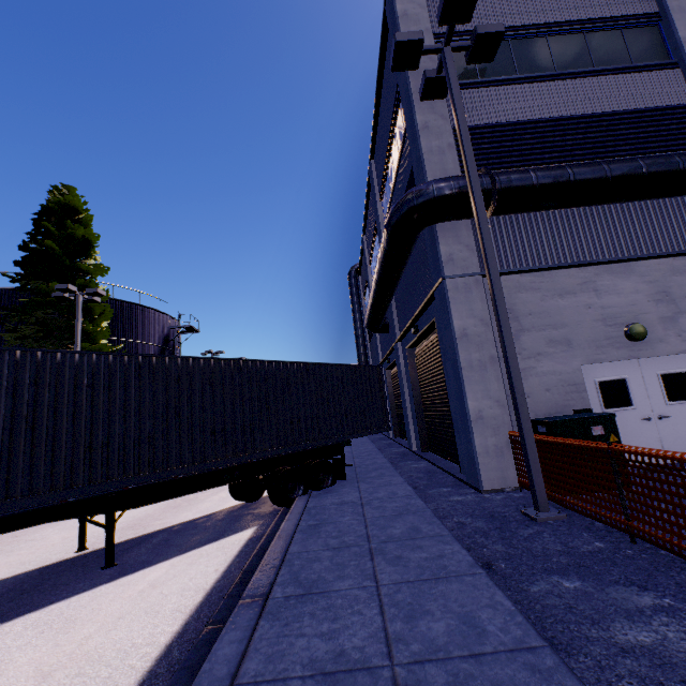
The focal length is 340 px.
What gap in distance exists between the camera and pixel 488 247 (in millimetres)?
6754

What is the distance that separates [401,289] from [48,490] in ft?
42.0

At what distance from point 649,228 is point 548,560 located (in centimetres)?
921

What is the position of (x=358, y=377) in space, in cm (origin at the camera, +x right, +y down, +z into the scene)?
(53, 119, 1173)

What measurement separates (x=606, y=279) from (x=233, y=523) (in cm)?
1096

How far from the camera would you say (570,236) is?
899cm

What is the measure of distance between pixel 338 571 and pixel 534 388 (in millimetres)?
6321

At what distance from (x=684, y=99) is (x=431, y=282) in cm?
878

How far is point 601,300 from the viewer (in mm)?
8641

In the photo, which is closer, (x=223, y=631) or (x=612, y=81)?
(x=223, y=631)

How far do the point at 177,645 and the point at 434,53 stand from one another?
37.3ft

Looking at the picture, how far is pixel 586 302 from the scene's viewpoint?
8.63 m

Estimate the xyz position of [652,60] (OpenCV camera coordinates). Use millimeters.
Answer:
(9220, -8421, 10227)

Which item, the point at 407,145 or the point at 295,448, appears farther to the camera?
the point at 407,145

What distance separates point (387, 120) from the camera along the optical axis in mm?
13961

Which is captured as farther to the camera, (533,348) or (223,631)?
(533,348)

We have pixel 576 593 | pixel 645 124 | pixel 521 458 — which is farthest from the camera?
pixel 645 124

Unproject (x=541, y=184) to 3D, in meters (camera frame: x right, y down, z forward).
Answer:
(4.45, -3.54, 7.67)

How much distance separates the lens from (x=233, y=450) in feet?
25.2

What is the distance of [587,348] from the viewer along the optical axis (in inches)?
331

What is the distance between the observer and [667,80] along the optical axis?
993cm

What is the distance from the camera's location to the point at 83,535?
6.78 metres

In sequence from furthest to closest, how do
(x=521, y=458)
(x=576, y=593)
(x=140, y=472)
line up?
1. (x=521, y=458)
2. (x=140, y=472)
3. (x=576, y=593)
